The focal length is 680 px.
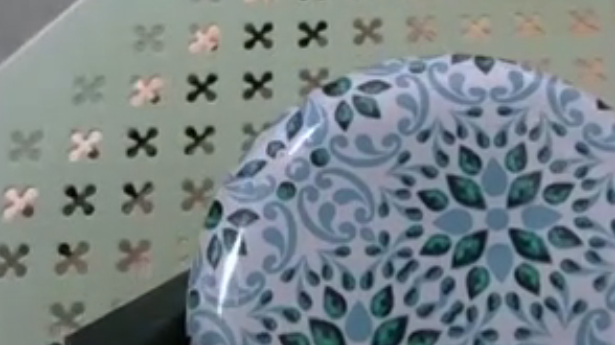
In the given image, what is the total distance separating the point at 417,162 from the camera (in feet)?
0.268

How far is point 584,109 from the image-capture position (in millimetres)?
82

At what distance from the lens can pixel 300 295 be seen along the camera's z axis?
0.079 metres

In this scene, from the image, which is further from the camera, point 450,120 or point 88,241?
point 88,241

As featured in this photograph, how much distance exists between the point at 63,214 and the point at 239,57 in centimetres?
4.6

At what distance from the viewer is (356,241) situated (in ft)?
0.263

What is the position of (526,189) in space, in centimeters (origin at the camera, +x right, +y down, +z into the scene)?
(2.6, 0.2, 7.9)

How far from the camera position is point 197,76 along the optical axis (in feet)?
0.462

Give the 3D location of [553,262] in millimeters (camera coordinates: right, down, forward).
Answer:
(29, 10, 76)

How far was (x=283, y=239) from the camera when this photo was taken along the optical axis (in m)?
0.081

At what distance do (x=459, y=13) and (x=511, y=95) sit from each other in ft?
0.199

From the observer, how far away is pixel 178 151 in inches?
5.34

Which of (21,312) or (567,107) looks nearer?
(567,107)

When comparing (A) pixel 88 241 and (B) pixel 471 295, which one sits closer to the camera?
(B) pixel 471 295

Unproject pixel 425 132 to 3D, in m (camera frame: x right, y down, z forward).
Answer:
(0.015, -0.005, 0.082)

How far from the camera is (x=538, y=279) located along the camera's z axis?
2.98 inches

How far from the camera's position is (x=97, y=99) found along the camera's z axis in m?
0.141

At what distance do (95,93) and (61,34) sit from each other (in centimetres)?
1.6

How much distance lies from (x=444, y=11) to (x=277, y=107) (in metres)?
0.040
